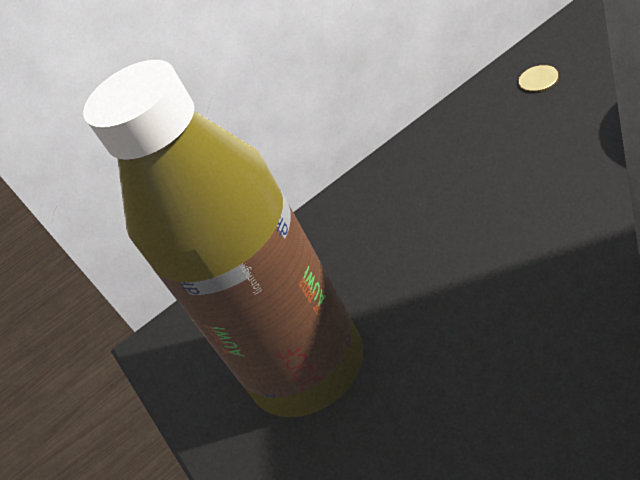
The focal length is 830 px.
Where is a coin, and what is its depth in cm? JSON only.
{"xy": [538, 79], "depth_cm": 40.8}
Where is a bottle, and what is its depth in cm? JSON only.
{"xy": [225, 243], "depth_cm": 26.0}
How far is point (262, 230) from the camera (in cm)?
26.8
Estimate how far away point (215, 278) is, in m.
0.27
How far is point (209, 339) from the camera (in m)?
0.30
